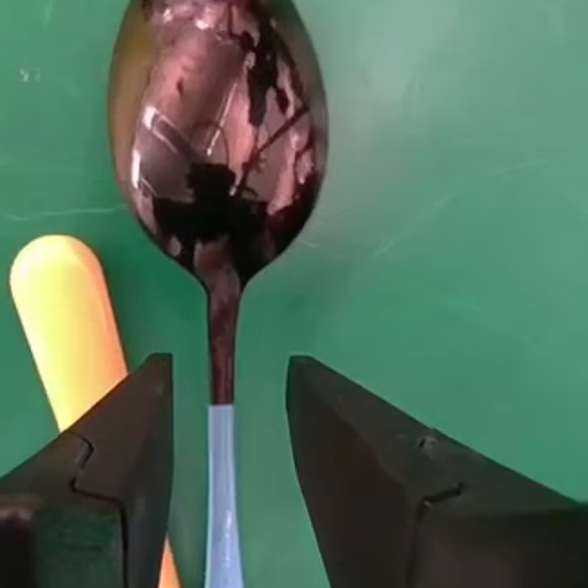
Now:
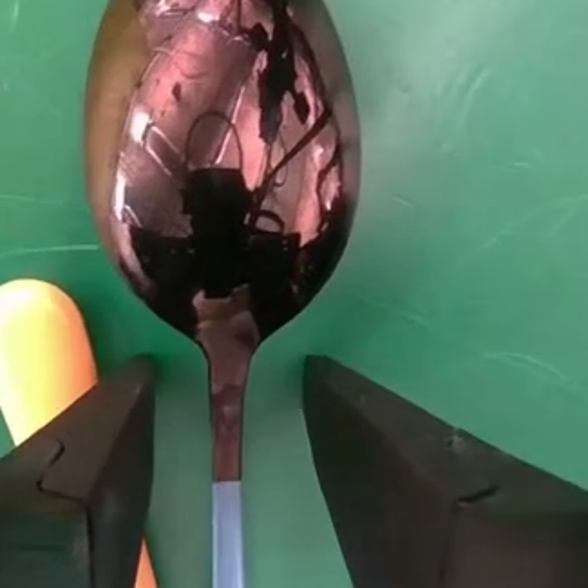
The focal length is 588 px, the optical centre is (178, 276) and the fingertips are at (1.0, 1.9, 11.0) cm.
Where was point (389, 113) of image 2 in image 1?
[353, 102]
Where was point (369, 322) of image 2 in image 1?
[336, 271]
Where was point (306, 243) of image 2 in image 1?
[283, 207]
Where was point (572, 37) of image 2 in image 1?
[497, 42]
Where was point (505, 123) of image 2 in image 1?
[446, 112]
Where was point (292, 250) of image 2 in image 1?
[270, 213]
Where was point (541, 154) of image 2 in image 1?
[475, 137]
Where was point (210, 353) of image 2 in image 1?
[208, 288]
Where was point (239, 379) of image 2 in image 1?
[232, 306]
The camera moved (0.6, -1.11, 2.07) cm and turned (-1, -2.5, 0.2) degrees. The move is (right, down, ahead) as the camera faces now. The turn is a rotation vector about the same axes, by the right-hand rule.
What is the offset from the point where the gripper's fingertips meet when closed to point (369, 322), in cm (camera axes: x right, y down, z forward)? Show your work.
Match in image 1: (336, 271)
Lens distortion: small
Without the rotation = (336, 271) rotated by (1, 2.5, -0.2) degrees = (364, 260)
Shift in y = 260 − 322 = -62 px
Pixels from centre = 260 − 276 = -16 px
Depth = (focal length × move down − pixels from centre × move ahead) ÷ shift = (588 × (-1.11) − (-16) × 2.07) ÷ (-62) = (-652.68 − (-33.12)) ÷ (-62) = -619.56 ÷ (-62) = 10.0 cm
Right of the camera = (x − centre x) × depth ÷ focal length = (369 − 178) × 10.0 ÷ 588 = 3.2 cm
Down from the camera = (y − centre y) × depth ÷ focal length = (322 − 276) × 10.0 ÷ 588 = 0.8 cm
Offset = (right, down, depth) − fingertips = (3.2, 0.8, 10.0) − (1.0, 1.9, 11.0) = (2.2, -1.1, -1.0) cm
Between the fingers? maybe
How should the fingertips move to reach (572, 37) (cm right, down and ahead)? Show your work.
Match in image 1: (497, 42)
Lens distortion: small
Without the rotation = (497, 42) rotated by (1, 2.5, -0.2) degrees = (533, 23)
Shift in x = 533 − 572 = -39 px
Pixels from centre = 533 − 178 = 355 px
Depth = (focal length × move right − pixels from centre × move ahead) ÷ shift = (588 × 0.6 − 355 × 2.07) ÷ (-39) = (352.8 − 734.85) ÷ (-39) = -382.05 ÷ (-39) = 9.8 cm
Right of the camera = (x − centre x) × depth ÷ focal length = (572 − 178) × 9.8 ÷ 588 = 6.6 cm
Down from the camera = (y − centre y) × depth ÷ focal length = (37 − 276) × 9.8 ÷ 588 = -4.0 cm
Offset = (right, down, depth) − fingertips = (6.6, -4.0, 9.8) − (1.0, 1.9, 11.0) = (5.6, -5.9, -1.2) cm
Between the fingers? no
